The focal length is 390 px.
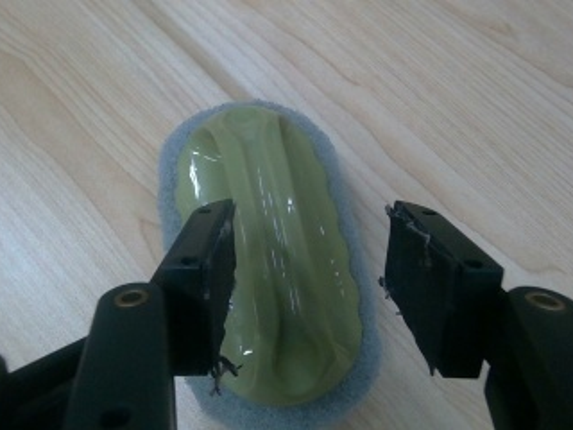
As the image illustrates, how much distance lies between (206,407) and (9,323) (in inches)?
3.62

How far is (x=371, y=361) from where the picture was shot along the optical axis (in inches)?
6.71

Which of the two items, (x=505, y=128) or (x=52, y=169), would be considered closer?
(x=52, y=169)

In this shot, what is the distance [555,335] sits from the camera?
0.06m

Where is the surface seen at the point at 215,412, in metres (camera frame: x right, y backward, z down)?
(-0.026, -0.141, 0.073)

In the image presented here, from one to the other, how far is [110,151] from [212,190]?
2.92 inches

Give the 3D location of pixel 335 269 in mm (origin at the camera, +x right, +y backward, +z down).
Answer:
(18, -144, 20)

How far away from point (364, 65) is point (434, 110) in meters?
0.04

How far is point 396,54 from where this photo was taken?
0.21 metres

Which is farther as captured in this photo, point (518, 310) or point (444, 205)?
point (444, 205)

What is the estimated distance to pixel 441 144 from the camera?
20.3 centimetres

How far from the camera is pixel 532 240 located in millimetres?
195

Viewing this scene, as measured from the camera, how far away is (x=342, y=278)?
145 millimetres

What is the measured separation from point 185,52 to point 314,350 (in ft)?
0.53

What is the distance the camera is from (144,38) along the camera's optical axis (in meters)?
0.20

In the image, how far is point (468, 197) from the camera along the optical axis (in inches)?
7.77

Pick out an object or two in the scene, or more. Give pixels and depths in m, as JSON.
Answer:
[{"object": "scrubber", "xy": [276, 260], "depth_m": 0.132}]

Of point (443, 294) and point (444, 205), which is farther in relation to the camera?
point (444, 205)
